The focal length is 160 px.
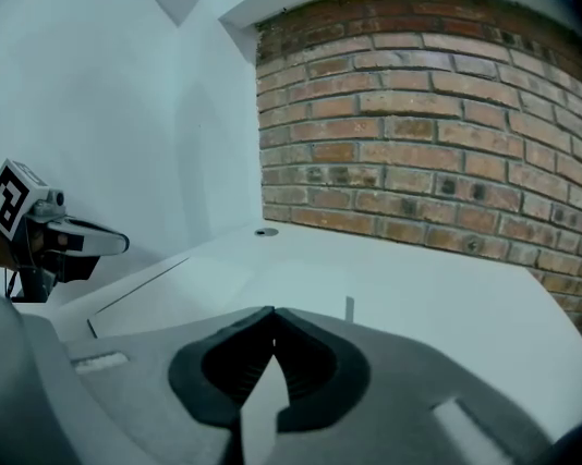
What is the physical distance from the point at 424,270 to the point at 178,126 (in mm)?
596

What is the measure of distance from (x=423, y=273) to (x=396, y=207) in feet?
0.55

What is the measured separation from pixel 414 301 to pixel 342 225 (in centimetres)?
26.7

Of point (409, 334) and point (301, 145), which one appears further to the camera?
point (301, 145)

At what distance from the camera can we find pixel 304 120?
1.295 ft

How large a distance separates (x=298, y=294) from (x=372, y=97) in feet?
1.46

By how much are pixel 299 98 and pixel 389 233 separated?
428mm

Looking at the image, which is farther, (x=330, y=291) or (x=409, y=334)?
(x=330, y=291)

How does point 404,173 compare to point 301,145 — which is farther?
point 301,145

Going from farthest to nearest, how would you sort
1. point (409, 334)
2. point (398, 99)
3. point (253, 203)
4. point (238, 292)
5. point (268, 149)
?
point (253, 203)
point (268, 149)
point (398, 99)
point (238, 292)
point (409, 334)

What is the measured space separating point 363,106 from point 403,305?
1.352ft

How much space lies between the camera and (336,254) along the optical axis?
340mm

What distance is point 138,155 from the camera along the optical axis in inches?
9.17

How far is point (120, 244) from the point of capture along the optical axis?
0.14 m

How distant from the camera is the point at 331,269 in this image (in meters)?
0.29

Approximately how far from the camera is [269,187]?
1.688 feet

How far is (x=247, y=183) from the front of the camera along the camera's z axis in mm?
488

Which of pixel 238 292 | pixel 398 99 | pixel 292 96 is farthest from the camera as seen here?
pixel 292 96

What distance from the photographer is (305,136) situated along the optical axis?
0.41 meters

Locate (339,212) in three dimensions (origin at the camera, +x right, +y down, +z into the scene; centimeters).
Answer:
(12.9, -5.2, 43.4)

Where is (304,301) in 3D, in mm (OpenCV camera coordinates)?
(19, 93, 216)

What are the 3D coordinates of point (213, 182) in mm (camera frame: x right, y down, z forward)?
(-203, -133, 393)

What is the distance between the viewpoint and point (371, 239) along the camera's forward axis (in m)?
0.41
